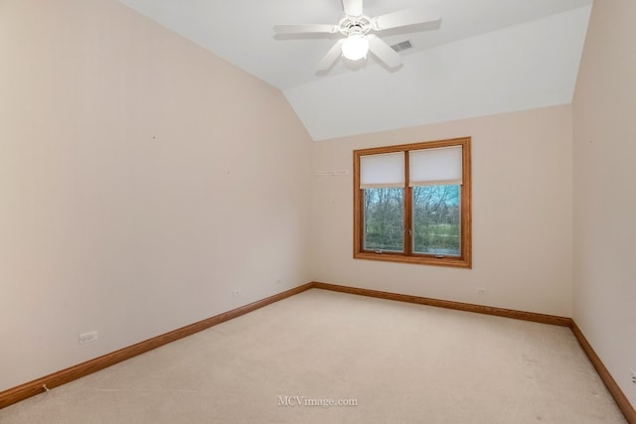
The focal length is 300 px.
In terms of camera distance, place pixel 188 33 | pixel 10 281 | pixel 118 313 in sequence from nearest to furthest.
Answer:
pixel 10 281, pixel 118 313, pixel 188 33

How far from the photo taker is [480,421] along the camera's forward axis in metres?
1.88

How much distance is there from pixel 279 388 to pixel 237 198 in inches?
91.2

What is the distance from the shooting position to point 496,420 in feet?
6.18

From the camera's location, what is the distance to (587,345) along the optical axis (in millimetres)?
2738

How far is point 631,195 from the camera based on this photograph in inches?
73.2

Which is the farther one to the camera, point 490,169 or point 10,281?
point 490,169

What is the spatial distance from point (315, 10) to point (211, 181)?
207cm

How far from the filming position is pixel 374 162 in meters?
4.80

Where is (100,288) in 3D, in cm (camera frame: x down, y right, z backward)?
(65, -185, -255)

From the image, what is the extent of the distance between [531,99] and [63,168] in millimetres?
4728

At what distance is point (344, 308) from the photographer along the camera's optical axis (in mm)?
4113

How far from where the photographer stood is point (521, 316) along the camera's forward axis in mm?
3631

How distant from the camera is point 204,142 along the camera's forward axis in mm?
3453

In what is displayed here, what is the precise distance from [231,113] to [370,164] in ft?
7.39

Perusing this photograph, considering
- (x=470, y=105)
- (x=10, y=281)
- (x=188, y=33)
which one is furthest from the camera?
(x=470, y=105)

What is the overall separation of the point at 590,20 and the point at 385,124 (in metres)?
2.36

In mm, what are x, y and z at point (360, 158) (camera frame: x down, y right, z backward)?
(-877, 690, -4910)

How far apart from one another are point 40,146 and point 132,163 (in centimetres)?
66

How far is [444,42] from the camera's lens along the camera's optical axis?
3.26m

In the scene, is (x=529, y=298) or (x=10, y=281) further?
(x=529, y=298)

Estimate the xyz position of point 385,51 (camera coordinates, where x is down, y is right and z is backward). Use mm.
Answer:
(-1380, 575, -2576)

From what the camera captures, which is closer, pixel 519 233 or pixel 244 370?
pixel 244 370
